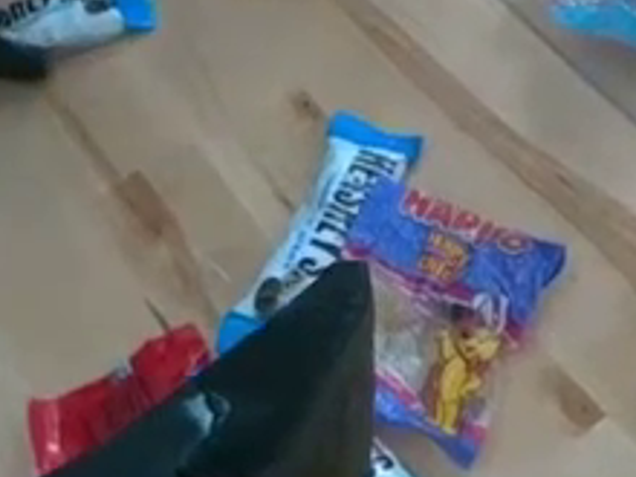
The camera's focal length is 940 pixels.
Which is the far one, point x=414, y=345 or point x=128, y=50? Point x=128, y=50 is more distant.
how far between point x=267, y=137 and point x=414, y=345 Estimated: 105 mm.
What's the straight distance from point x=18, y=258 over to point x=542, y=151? The distance is about 185 mm.
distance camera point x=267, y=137 Somewhere near 344 mm.
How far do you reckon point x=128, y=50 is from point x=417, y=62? Around 119 mm.
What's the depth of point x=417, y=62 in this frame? Around 343 mm.
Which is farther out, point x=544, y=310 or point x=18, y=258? Point x=18, y=258.
